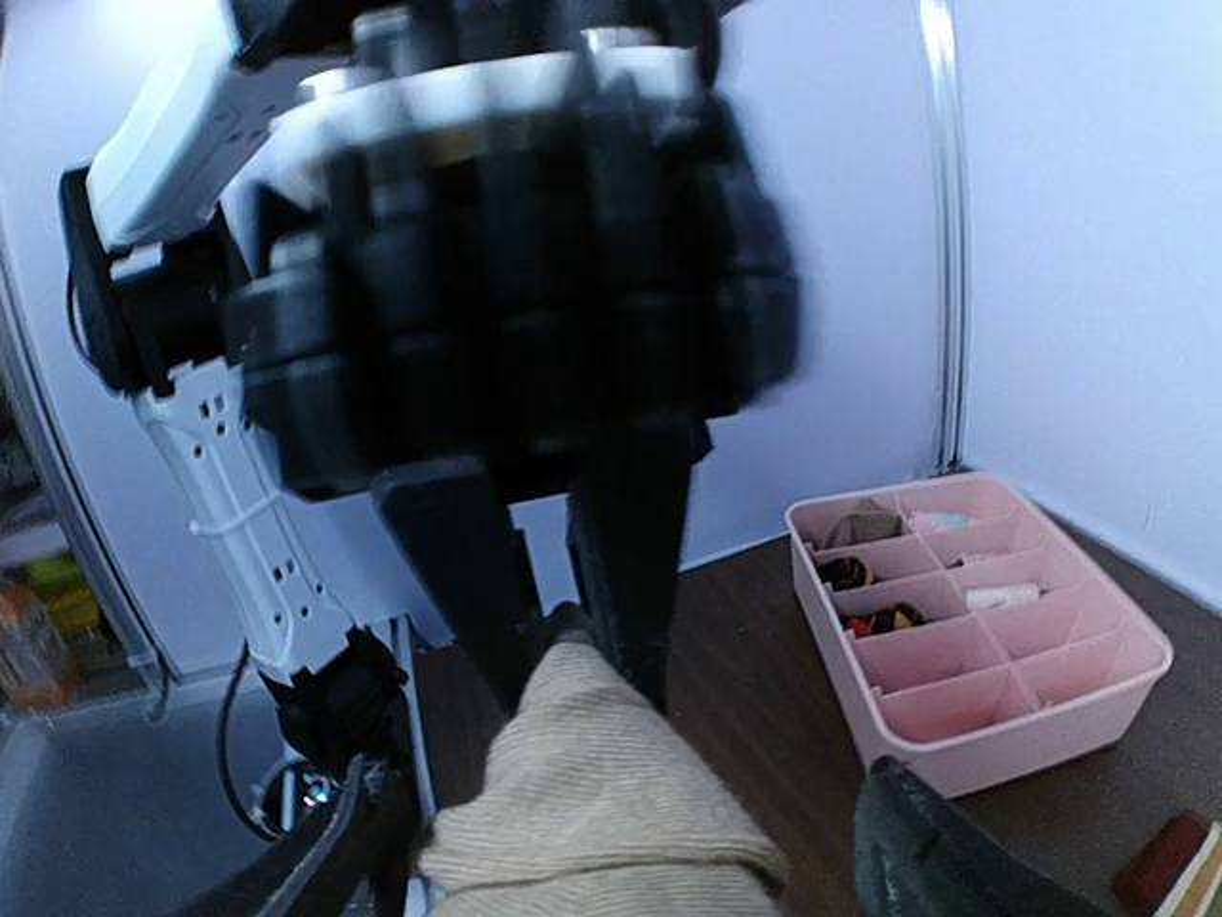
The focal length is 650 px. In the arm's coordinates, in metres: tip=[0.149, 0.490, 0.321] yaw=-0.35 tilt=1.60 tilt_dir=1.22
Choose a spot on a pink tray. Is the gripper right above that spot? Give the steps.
Pink tray: pixel (995, 696)
Spot straight below the gripper: (630, 800)
Error right in the image ≈ 0.232 m
Error up in the image ≈ 0.228 m
Image right, in the arm's axes = (cos(yaw), sin(yaw)) = (cos(-0.35), sin(-0.35)) = (0.939, -0.343)
Image up, in the arm's axes = (-sin(yaw), cos(yaw)) = (0.343, 0.939)
Move = error right × image right + error up × image up = 0.232 × (0.939, -0.343) + 0.228 × (0.343, 0.939) = (0.296, 0.135) m
New position = tip + move = (0.149, 0.490) + (0.296, 0.135) = (0.445, 0.625) m
Distance to move = √(0.296² + 0.135²) = 0.325 m
Lined up (within 0.02 m)? 0.325 ≥ 0.02, so no
